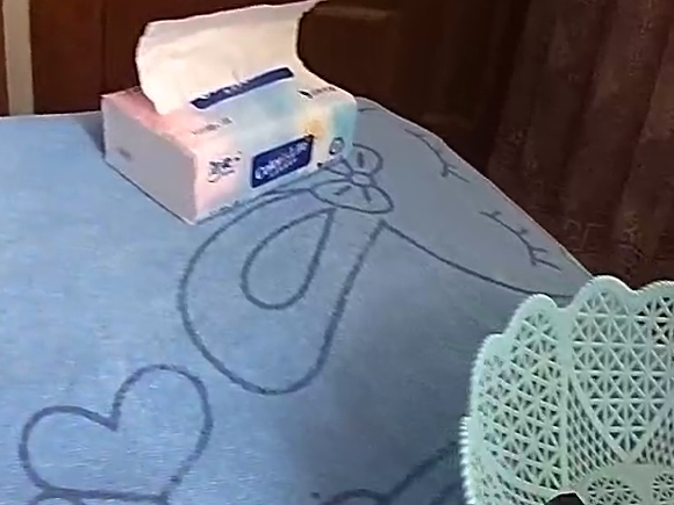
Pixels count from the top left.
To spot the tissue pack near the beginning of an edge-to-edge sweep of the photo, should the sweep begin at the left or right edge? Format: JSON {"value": "left"}
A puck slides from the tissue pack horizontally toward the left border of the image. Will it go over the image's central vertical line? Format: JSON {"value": "no"}
